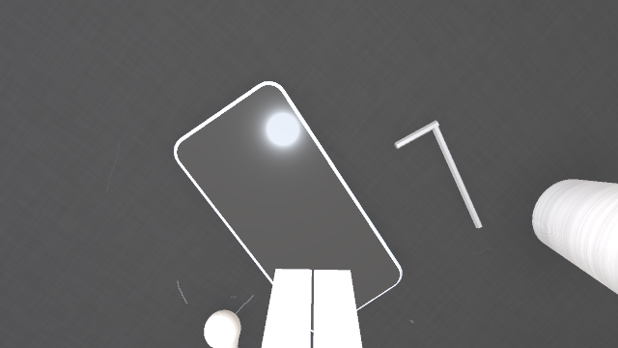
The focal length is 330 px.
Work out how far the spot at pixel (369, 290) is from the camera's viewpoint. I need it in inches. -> Roughly 8.0 in.
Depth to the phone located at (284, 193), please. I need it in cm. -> I'd say 18.7 cm.
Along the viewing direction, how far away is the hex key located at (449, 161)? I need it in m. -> I'd say 0.197 m.
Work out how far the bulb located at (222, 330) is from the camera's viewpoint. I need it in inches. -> Depth: 7.4 in.
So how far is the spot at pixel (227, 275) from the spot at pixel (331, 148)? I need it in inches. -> Somewhere around 4.0 in.
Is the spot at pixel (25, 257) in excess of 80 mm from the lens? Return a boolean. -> True
